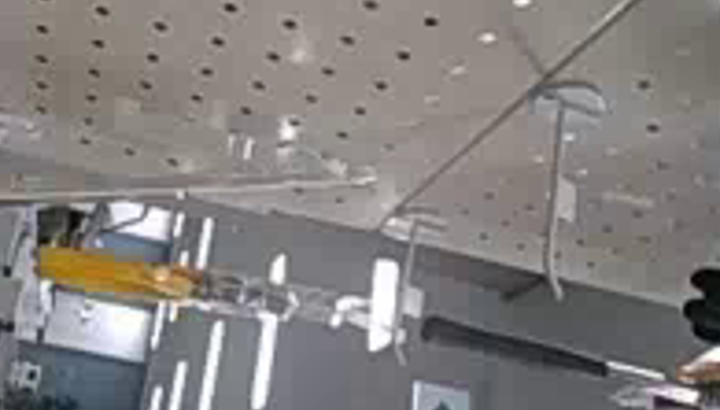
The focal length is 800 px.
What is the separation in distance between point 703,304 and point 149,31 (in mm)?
307

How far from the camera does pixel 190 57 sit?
0.407 meters

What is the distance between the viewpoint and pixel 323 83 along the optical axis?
0.420 metres

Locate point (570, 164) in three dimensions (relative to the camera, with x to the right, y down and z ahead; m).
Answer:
(0.118, -0.023, 0.479)

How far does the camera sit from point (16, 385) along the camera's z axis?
22.214ft

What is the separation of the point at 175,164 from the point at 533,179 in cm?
23.0

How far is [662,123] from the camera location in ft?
1.420

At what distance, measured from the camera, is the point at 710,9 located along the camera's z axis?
1.147 feet

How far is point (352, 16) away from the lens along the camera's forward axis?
0.369 metres

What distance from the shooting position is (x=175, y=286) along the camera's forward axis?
0.471 m

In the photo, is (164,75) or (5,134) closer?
(164,75)

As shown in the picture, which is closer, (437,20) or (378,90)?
(437,20)

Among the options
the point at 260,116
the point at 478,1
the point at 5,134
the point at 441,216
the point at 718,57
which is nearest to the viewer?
the point at 478,1

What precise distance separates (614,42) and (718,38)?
41mm

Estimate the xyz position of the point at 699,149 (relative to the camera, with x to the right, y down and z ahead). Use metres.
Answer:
(0.178, -0.029, 0.453)

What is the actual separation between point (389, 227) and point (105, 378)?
22.291 feet

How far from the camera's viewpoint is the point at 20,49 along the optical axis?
1.353ft

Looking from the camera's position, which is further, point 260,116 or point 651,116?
point 260,116

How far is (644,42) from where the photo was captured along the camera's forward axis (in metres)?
0.373

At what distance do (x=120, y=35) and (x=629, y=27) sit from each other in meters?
0.237

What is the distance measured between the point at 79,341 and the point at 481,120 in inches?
280.73

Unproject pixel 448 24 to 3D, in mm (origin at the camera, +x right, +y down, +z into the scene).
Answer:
(38, -81, 368)

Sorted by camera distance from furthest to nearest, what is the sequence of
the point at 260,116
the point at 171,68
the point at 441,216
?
the point at 441,216, the point at 260,116, the point at 171,68
